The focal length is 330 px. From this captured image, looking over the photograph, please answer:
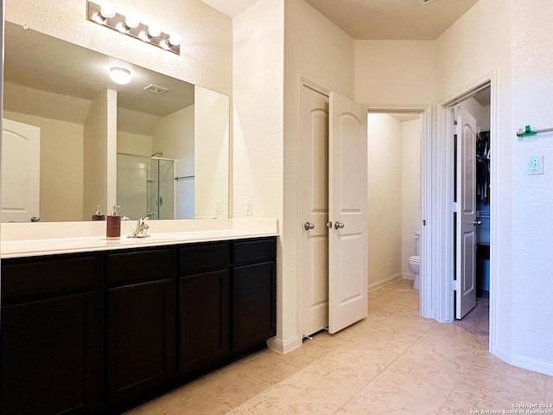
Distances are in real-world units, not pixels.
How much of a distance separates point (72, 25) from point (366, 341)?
2.96 metres

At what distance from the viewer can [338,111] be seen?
2785 millimetres

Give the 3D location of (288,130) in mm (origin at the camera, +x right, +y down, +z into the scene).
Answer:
(88, -583, 2492)

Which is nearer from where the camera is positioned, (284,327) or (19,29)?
(19,29)

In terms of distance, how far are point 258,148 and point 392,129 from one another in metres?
2.95

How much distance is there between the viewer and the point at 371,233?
437cm

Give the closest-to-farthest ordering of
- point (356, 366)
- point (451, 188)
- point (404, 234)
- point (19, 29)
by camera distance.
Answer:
point (19, 29) → point (356, 366) → point (451, 188) → point (404, 234)

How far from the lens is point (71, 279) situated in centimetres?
148

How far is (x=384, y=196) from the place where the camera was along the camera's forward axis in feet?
15.3

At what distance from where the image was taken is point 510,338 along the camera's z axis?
2.28 metres

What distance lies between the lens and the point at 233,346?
218 cm

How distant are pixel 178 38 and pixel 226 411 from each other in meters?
2.44

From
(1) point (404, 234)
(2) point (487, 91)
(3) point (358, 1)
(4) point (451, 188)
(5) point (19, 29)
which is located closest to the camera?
(5) point (19, 29)

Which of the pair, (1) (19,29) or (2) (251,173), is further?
(2) (251,173)

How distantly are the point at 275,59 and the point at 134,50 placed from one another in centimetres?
98

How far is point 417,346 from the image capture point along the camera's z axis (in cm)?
254

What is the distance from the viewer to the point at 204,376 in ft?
6.83

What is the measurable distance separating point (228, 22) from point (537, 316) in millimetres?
3162

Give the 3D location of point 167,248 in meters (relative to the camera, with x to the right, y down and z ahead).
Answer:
(-0.61, 0.23, 1.83)

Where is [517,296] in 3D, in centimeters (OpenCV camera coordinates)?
(163, 60, 224)

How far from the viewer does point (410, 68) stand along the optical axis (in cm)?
326

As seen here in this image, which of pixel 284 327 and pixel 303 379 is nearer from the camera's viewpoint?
pixel 303 379

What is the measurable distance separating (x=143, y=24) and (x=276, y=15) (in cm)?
95
